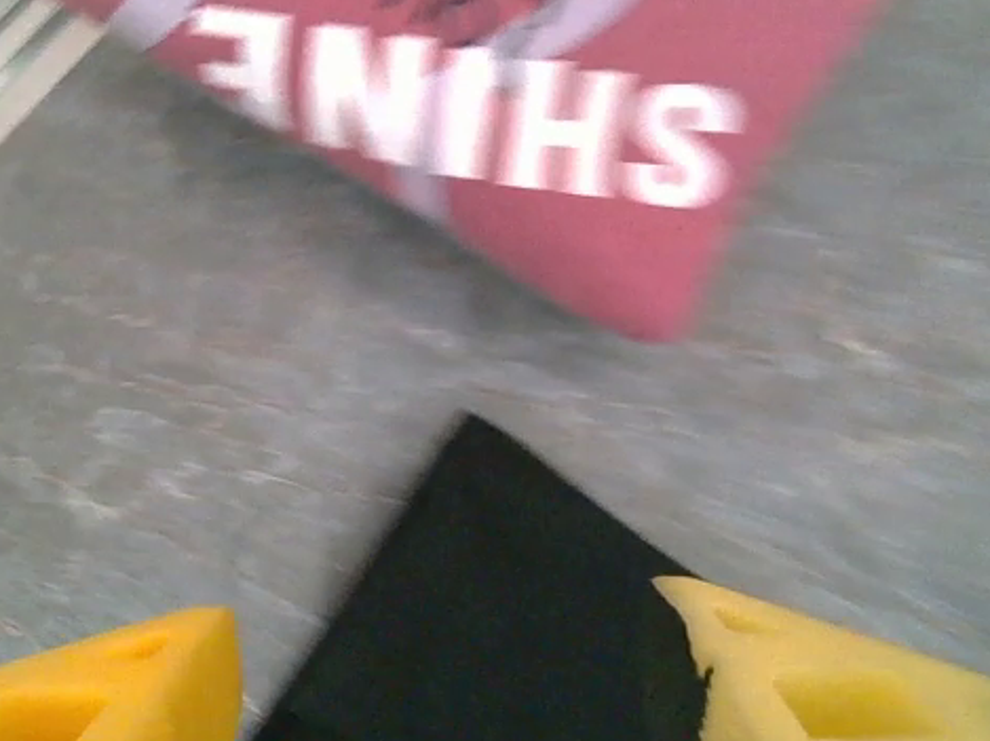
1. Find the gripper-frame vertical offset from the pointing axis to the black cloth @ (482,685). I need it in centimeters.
14.7 down
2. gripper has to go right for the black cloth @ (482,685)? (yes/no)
Yes.
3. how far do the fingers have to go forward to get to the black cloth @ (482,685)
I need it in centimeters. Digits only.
11.7
